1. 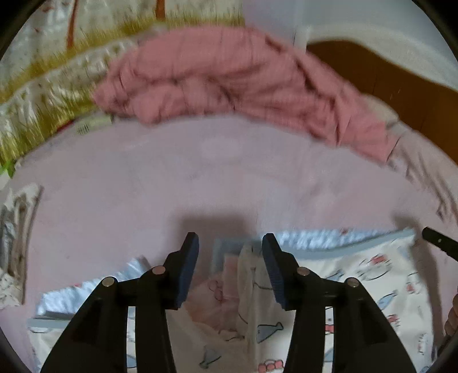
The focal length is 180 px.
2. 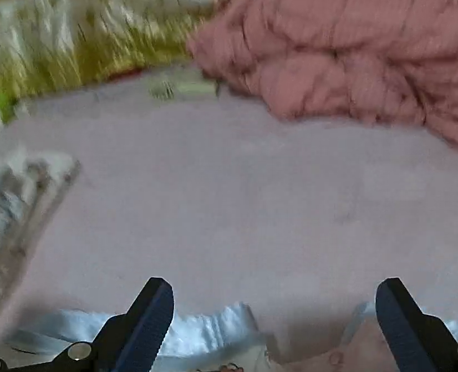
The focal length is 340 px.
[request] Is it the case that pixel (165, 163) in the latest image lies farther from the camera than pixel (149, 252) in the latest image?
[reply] Yes.
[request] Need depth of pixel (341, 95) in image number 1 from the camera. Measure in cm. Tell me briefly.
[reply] Looks like 34.7 centimetres.
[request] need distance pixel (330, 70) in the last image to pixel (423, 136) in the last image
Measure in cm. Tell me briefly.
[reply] Around 19.5 centimetres.
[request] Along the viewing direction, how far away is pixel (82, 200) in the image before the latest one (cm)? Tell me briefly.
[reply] Maybe 22.0 centimetres.
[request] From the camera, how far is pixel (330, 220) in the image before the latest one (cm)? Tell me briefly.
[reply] 19.5 centimetres, roughly.
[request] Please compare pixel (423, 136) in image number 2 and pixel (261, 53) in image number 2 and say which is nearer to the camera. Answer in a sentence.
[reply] Pixel (423, 136) in image number 2 is nearer the lens.
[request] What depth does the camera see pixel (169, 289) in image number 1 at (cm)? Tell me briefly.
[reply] Estimated at 6.8 centimetres.
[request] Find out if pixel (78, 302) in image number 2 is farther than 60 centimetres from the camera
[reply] No.
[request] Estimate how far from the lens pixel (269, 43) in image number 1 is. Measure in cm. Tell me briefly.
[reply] 43.2 centimetres or so.
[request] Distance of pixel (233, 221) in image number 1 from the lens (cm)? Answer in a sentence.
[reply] The camera is 20.1 centimetres from pixel (233, 221) in image number 1.
